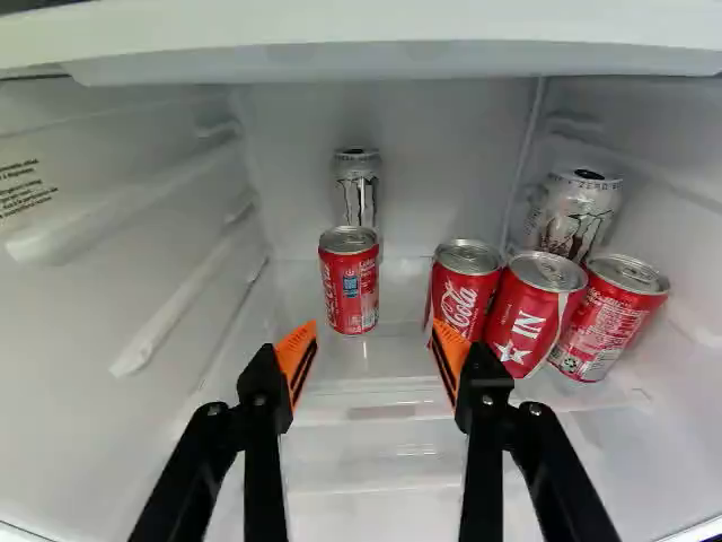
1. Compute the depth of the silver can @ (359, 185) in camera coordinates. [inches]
Looks like 12.1 in.
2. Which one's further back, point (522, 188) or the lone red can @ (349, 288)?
Point (522, 188) is deeper.
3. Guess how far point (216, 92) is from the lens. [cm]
28.0 cm from the camera.
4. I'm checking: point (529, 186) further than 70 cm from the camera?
No
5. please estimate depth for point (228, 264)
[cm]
It's about 30.2 cm away.
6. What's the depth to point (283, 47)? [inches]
Estimated at 3.7 in.
